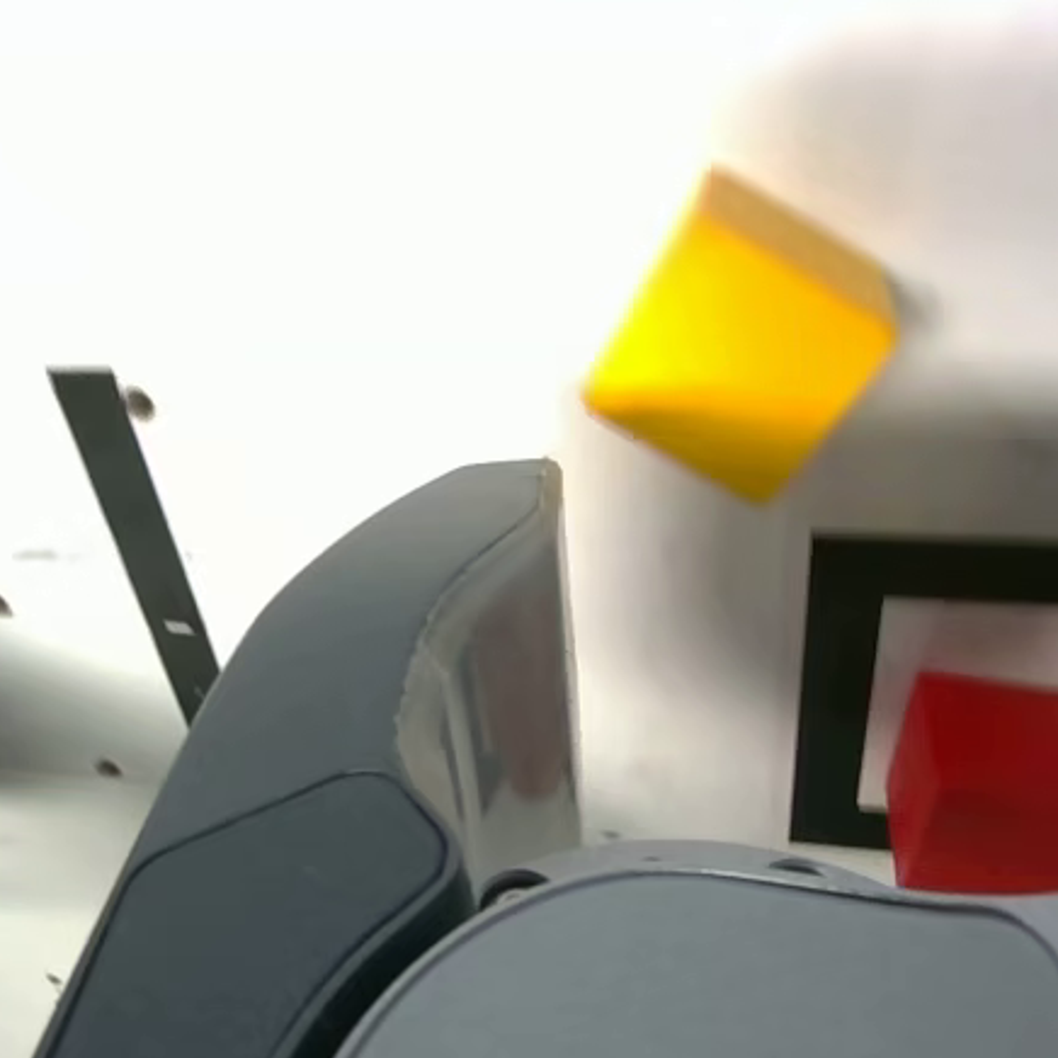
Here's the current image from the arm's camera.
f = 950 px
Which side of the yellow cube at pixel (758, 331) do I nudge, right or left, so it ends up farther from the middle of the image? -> left
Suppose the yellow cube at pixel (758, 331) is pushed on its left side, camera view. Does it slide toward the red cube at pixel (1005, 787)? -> yes
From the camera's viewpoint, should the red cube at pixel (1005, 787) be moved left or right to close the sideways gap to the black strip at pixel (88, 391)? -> left
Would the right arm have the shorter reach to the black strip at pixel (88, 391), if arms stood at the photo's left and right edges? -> no
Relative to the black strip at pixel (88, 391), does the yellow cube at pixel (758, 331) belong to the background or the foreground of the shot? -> the foreground
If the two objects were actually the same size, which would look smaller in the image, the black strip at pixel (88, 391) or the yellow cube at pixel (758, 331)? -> the black strip
